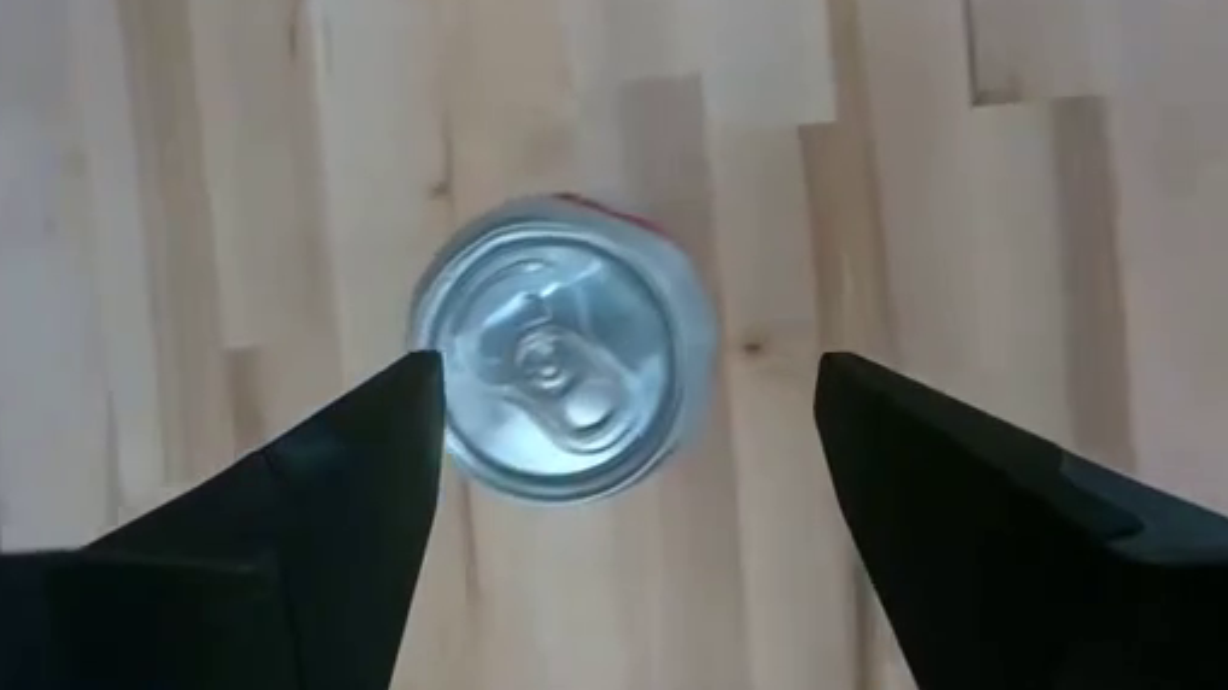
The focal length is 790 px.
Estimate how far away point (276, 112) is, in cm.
27.9
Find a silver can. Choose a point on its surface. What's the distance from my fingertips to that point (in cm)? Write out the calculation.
Where the fingertips would meet: pixel (653, 393), depth ≈ 10.9 cm
Silver can: pixel (563, 314), depth ≈ 14.9 cm
Forward = object depth - fingertip depth = 14.9 - 10.9 = 4.0 cm
Right of the fingertips ≈ -1.3 cm
Down from the fingertips ≈ -0.8 cm
Straight-line distance = √(forward² + right² + down²) = √(4.0² + (-1.3)² + (-0.8)²) = 4.3 cm
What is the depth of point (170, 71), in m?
0.28
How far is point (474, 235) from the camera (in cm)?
15.4
